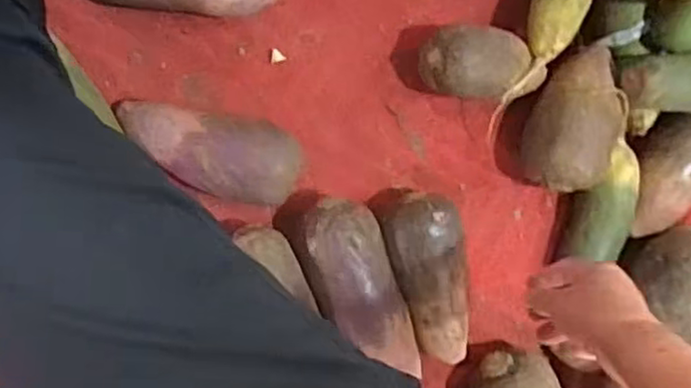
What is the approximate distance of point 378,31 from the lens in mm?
709

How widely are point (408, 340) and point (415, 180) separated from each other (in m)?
0.167

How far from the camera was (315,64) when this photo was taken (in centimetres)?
68.8

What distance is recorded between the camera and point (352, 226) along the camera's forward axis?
0.619 metres

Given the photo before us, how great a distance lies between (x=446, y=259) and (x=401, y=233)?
0.051 metres

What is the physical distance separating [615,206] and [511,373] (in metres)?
0.201

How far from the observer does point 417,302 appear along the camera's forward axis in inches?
26.43

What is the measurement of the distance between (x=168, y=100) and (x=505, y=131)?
363mm

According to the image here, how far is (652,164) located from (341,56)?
337mm

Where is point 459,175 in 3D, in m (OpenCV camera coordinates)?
(0.116, -0.022, 0.739)

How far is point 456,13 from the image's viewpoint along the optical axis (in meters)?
0.737

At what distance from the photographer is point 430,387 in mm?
758

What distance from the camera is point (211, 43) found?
65.1cm

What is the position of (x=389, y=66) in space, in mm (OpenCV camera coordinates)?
(44, -138, 719)

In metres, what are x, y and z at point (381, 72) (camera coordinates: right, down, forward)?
(0.035, -0.132, 0.715)

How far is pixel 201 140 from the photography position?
0.581 metres

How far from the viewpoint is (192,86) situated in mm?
643

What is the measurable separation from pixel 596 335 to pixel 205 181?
32.8 centimetres
